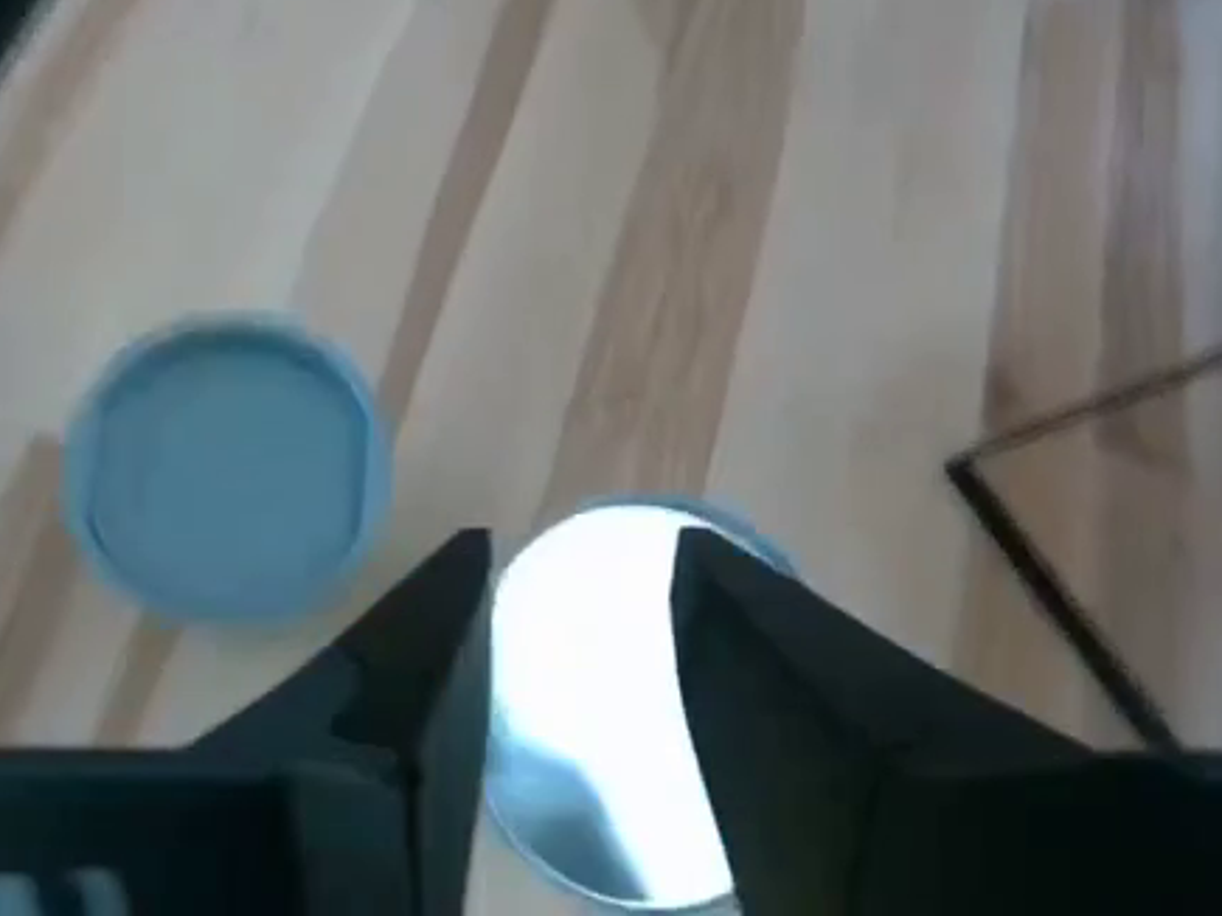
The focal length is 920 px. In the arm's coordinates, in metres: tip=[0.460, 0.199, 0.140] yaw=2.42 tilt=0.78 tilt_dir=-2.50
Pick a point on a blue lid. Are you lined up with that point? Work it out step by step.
Blue lid: pixel (226, 467)
Where the gripper would land, going straight down: (428, 695)
Offset right in the picture ≈ -0.051 m
Offset up in the picture ≈ 0.039 m
Picture right, in the arm's axes = (cos(yaw), sin(yaw)) = (cos(2.42), sin(2.42)) = (-0.751, 0.661)
Picture up, in the arm's axes = (-sin(yaw), cos(yaw)) = (-0.661, -0.751)
Move = offset right × picture right + offset up × picture up = -0.051 × (-0.751, 0.661) + 0.039 × (-0.661, -0.751) = (0.013, -0.063) m
Target = tip + move = (0.460, 0.199) + (0.013, -0.063) = (0.473, 0.136) m
Distance to move = √(0.013² + (-0.063)²) = 0.064 m
Lined up (within 0.02 m)? 0.064 ≥ 0.02, so no
